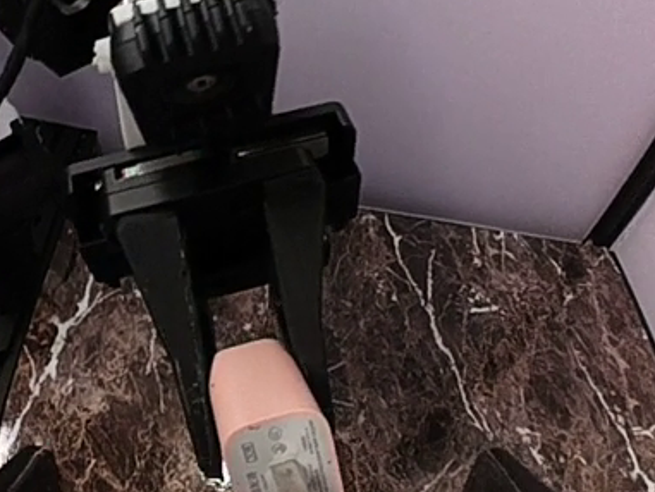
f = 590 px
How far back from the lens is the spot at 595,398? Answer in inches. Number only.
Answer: 23.3
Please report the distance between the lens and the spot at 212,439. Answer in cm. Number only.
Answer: 16.0
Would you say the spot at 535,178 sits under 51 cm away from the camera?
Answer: no
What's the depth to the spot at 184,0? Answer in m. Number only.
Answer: 0.110
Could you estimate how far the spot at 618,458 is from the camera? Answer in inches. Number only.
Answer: 21.4
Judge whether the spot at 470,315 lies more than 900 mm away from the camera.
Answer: no
